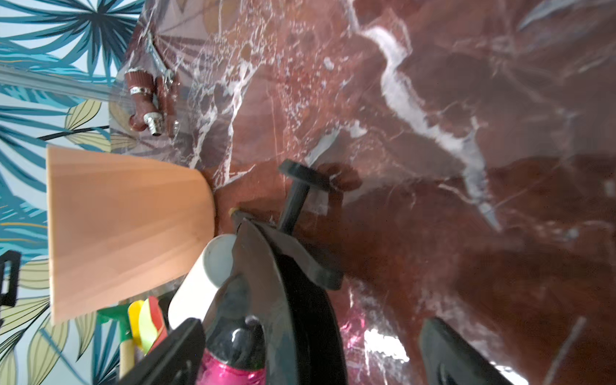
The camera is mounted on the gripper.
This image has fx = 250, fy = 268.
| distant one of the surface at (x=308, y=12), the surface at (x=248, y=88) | The surface at (x=248, y=88) |
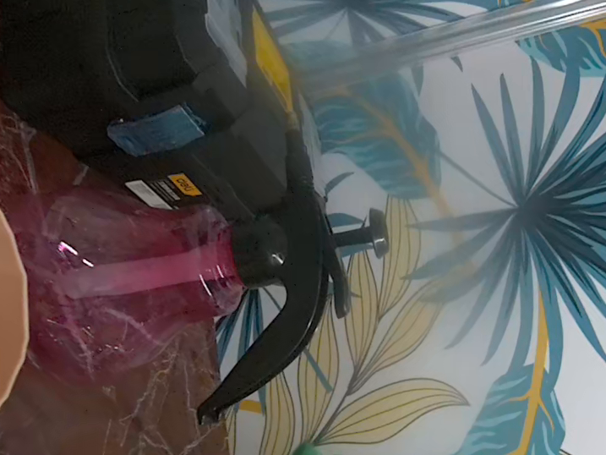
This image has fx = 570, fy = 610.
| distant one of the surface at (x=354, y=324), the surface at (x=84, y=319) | The surface at (x=354, y=324) |
